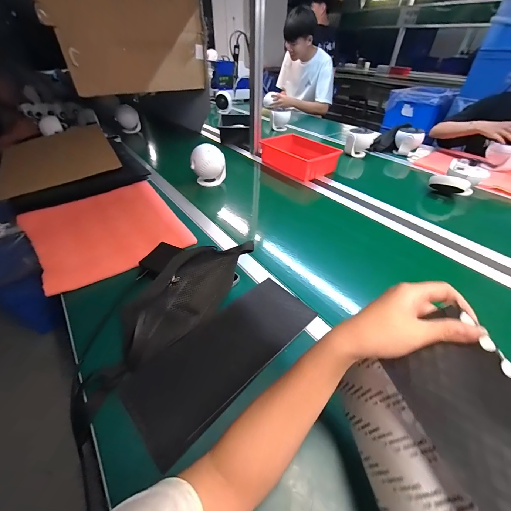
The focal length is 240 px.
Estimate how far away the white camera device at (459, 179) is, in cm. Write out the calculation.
Opposite edges: (430, 176), (489, 176)
Physical size ≈ 20.6 cm
Size in pixels = 489 - 430 = 59 px
Distance from the camera = focal length * physical size / size in pixels = 240 * 20.6 / 59 = 83.8 cm
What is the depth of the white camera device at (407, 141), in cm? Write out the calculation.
Opposite edges: (394, 137), (425, 137)
Physical size ≈ 14.7 cm
Size in pixels = 425 - 394 = 31 px
Distance from the camera = focal length * physical size / size in pixels = 240 * 14.7 / 31 = 113.8 cm
